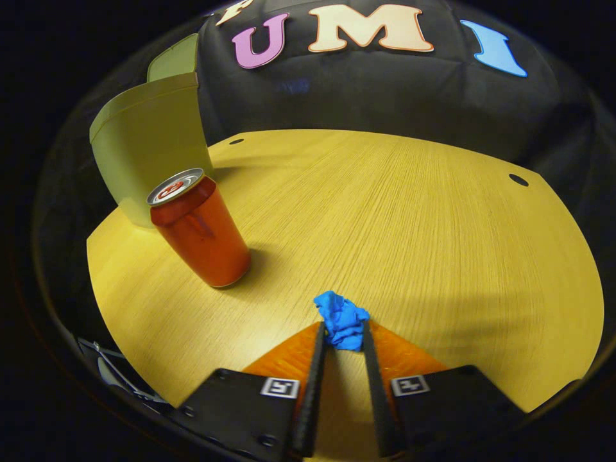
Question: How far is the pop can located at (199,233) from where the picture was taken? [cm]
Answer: Approximately 14.4 cm

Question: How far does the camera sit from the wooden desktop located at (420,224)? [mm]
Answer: Approximately 217 mm

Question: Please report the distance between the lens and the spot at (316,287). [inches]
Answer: Approximately 7.0 in

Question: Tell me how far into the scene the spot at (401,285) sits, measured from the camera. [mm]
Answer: Approximately 162 mm

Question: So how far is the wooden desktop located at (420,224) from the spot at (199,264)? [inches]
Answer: Approximately 9.5 in

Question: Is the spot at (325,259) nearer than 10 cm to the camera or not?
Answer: No

